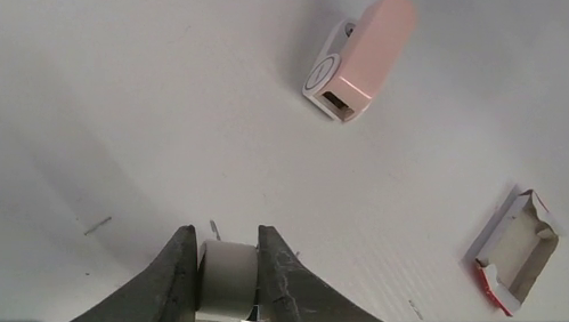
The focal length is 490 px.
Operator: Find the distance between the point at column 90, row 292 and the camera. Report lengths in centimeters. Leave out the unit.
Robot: 18.1
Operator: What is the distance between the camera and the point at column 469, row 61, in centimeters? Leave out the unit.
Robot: 34.3
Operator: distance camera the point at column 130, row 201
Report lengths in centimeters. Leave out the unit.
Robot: 19.7
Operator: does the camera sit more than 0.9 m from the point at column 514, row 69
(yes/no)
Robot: no
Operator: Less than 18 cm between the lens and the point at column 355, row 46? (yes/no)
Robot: no
